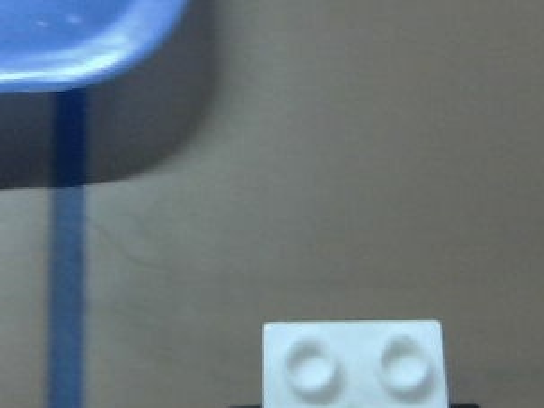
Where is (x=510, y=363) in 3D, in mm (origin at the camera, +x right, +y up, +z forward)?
(64, -43, 225)

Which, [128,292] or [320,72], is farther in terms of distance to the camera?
[320,72]

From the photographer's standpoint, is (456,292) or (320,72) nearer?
(456,292)

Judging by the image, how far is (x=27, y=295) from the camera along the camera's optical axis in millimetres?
232

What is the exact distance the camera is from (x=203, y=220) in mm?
240

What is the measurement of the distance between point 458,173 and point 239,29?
0.081m

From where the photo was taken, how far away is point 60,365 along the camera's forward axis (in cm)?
22.6

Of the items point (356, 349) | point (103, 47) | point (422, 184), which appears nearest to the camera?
point (356, 349)

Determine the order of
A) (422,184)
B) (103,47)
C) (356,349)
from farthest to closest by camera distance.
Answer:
(422,184), (103,47), (356,349)

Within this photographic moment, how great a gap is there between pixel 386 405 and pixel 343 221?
95 mm

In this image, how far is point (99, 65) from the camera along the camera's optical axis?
215mm

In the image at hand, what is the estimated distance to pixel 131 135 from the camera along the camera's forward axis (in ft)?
0.814

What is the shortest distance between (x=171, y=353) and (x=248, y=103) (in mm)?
77

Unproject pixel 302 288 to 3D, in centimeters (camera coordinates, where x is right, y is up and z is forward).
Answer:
(0.8, -2.3, 23.3)

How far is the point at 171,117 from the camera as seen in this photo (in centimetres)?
25.0

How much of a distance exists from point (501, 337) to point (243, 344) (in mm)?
70

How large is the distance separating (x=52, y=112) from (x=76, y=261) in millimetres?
47

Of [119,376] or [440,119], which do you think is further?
[440,119]

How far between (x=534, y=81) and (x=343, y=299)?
0.091 metres

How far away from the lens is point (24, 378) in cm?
22.5

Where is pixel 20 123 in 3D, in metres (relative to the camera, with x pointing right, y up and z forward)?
(-0.075, 0.024, 0.250)

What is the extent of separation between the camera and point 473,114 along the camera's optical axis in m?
0.250

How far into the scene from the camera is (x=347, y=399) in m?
0.149
